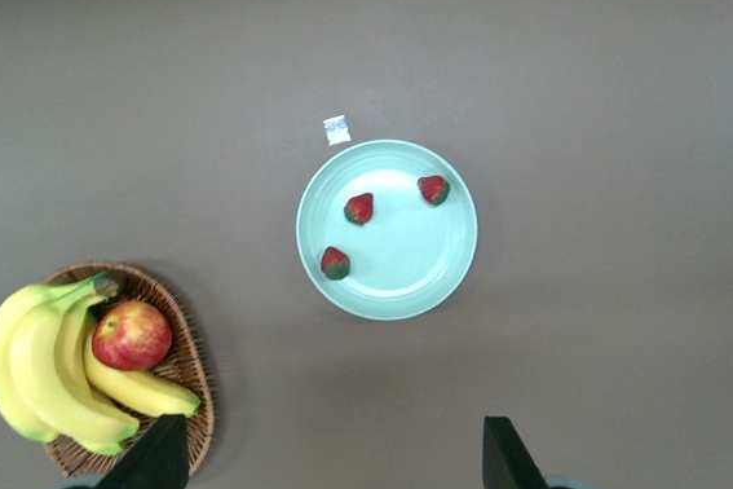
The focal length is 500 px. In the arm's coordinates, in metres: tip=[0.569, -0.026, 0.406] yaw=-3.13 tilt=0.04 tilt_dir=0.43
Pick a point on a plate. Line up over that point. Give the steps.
Plate: pixel (387, 296)
Going straight down, the gripper lands at: (371, 255)
Error right in the picture ≈ 0.016 m
Error up in the picture ≈ -0.046 m
Picture right, in the arm's axes = (cos(yaw), sin(yaw)) = (cos(-3.13), sin(-3.13)) = (-1.000, -0.012)
Picture up, in the arm's axes = (-sin(yaw), cos(yaw)) = (0.012, -1.000)
Move = error right × picture right + error up × picture up = 0.016 × (-1.000, -0.012) + (-0.046) × (0.012, -1.000) = (-0.017, 0.046) m
New position = tip + move = (0.569, -0.026) + (-0.017, 0.046) = (0.552, 0.020) m
Distance to move = √((-0.017)² + 0.046²) = 0.049 m
Already lined up (within 0.02 m)? 0.049 ≥ 0.02, so no
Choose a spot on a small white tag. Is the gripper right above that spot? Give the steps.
Small white tag: pixel (338, 130)
Going straight down, the gripper lands at: (371, 255)
Error right in the picture ≈ -0.036 m
Error up in the picture ≈ 0.141 m
Picture right, in the arm's axes = (cos(yaw), sin(yaw)) = (cos(-3.13), sin(-3.13)) = (-1.000, -0.012)
Picture up, in the arm's axes = (-sin(yaw), cos(yaw)) = (0.012, -1.000)
Move = error right × picture right + error up × picture up = -0.036 × (-1.000, -0.012) + 0.141 × (0.012, -1.000) = (0.038, -0.141) m
New position = tip + move = (0.569, -0.026) + (0.038, -0.141) = (0.607, -0.167) m
Distance to move = √(0.038² + (-0.141)²) = 0.146 m
Lined up (within 0.02 m)? 0.146 ≥ 0.02, so no
